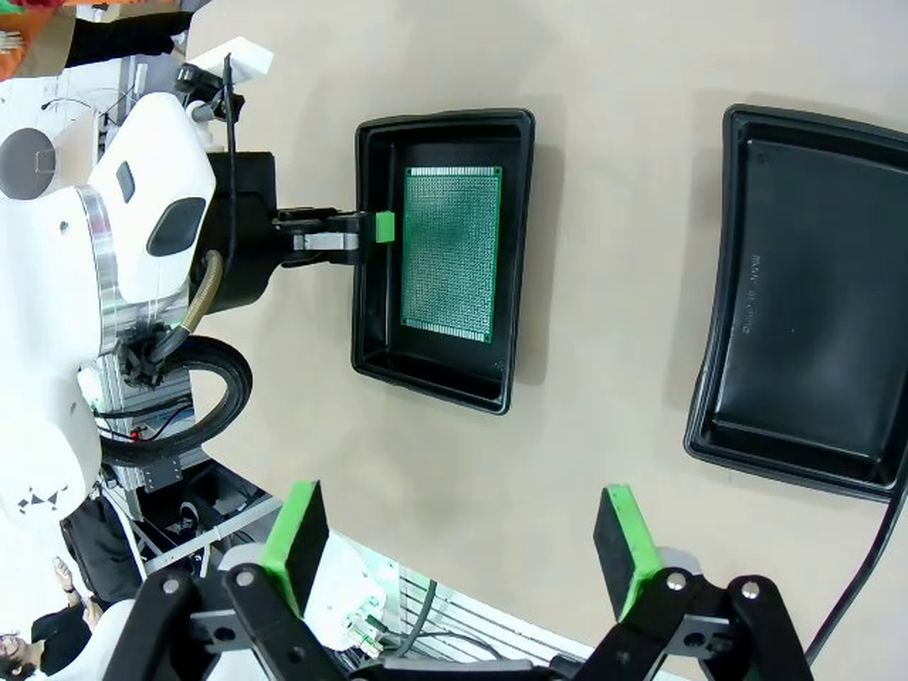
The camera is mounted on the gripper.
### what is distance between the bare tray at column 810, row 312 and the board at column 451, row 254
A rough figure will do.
Approx. 24 centimeters.

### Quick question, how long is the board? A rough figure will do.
Approx. 12 centimeters.

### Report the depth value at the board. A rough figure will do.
Approx. 35 centimeters.

